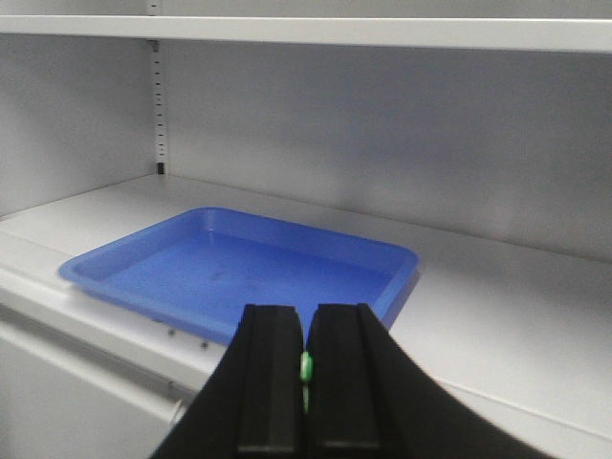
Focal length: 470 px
Q1. Not the pixel distance, the real one: how far is the spot at (215,195) from the spot at (178,362)? Tell me briefly.
A1. Roughly 467 mm.

Q2. The spot at (382,159) is how far from the camera? Tell me briefly.
A2. I'd estimate 750 mm.

Q3. Compare the depth of the spot at (526,258) and the spot at (178,362); which is closer to the camera? Tell me briefly.
A3. The closer one is the spot at (178,362).

Q4. does the camera sit more than 900 mm from the spot at (454,377)
A4. Nope.

